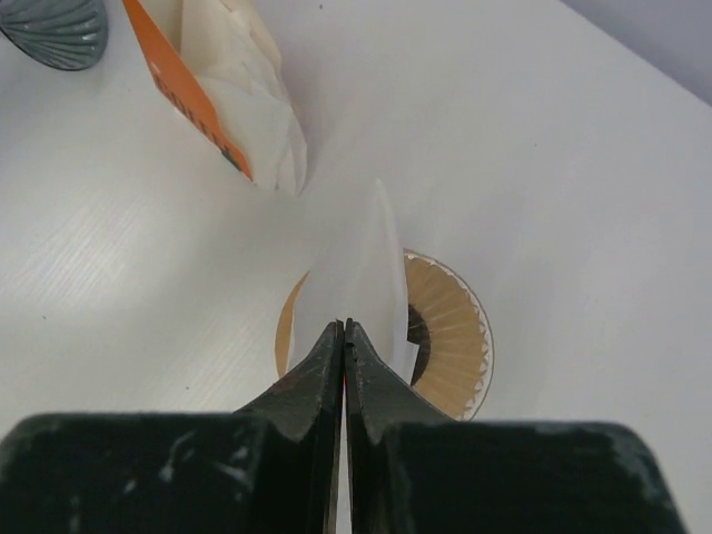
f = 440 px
The actual distance between the spot at (59, 156) and the spot at (605, 102) is close to 53.2 centimeters.
The camera depth at the spot at (59, 156) is 38.9 centimeters.
Between the spot at (492, 159) and the spot at (229, 61), the greater distance from the camera belongs to the spot at (492, 159).
Relative to the camera, the spot at (634, 378) sits at a depth of 41.5 centimeters.
Between the spot at (325, 45) and the spot at (26, 470), the one lying at greater depth is the spot at (325, 45).
The straight-line distance between the spot at (26, 470) and the spot at (492, 159) is 44.3 centimeters.
